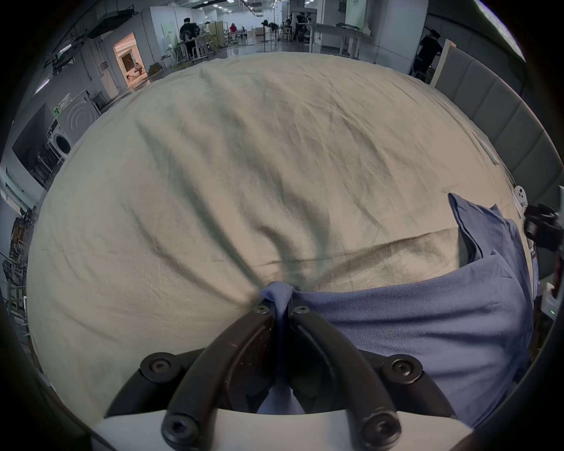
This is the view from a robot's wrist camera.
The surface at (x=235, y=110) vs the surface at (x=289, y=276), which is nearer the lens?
The surface at (x=289, y=276)
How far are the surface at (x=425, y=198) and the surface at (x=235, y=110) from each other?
Approximately 216 mm
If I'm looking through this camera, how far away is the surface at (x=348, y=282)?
Approximately 91 mm
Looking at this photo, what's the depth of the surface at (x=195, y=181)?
Approximately 113 mm
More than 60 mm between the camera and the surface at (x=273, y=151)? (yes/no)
Yes
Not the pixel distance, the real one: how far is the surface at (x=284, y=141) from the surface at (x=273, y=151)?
Approximately 16 mm
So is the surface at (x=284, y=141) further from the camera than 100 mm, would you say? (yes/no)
Yes
